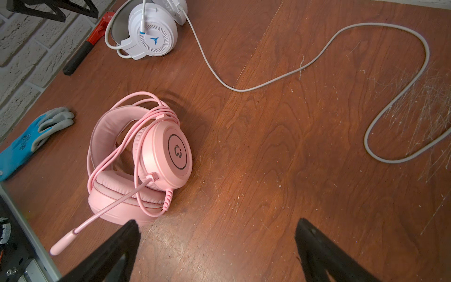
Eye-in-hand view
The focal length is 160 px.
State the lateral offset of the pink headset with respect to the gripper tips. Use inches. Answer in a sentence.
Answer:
Relative to the jaws, the side-to-side position of the pink headset is 3.6 in left.
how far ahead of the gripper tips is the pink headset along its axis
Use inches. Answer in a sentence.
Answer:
Counting only the direction the gripper points, the pink headset is ahead of the jaw tips by 2.4 in.
